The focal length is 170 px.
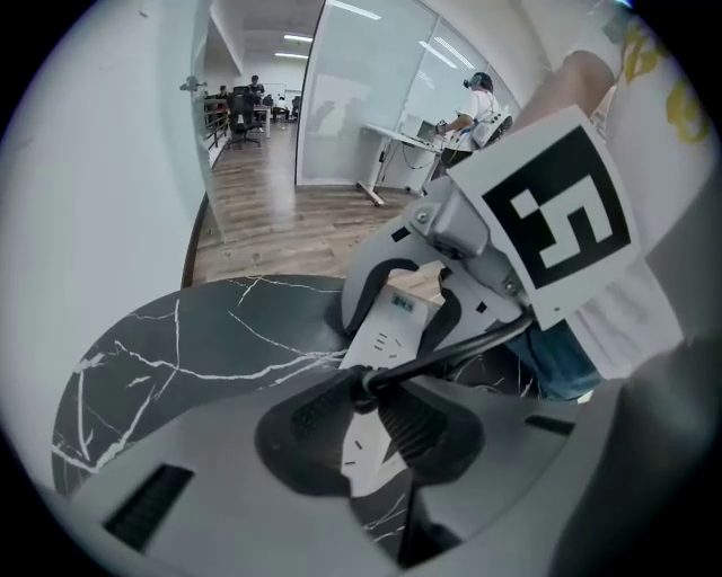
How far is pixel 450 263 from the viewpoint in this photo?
9.3 cm

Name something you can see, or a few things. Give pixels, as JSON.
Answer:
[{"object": "black plug", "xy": [359, 389]}]

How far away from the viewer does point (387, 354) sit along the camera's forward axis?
0.126 m

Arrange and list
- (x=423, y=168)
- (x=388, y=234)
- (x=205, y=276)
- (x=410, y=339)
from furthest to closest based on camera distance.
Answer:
1. (x=423, y=168)
2. (x=205, y=276)
3. (x=410, y=339)
4. (x=388, y=234)

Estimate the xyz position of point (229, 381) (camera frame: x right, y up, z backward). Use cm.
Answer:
(-10.6, -7.4, -10.6)

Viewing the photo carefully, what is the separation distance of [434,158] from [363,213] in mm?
1523

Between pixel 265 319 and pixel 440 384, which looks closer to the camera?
pixel 440 384

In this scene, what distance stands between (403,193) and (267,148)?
8.358ft

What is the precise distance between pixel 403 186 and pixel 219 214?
232.0 centimetres

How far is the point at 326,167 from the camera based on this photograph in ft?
5.578

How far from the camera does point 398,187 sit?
225.0 cm

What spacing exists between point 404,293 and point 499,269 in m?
0.099

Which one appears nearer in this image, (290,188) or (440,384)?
(440,384)

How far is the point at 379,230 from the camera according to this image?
4.04 inches

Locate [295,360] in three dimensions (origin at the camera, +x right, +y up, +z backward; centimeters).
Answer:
(-5.6, -6.0, -13.2)

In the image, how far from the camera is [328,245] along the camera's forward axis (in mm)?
1298

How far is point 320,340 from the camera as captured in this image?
0.148m

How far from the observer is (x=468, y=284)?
9.3 cm
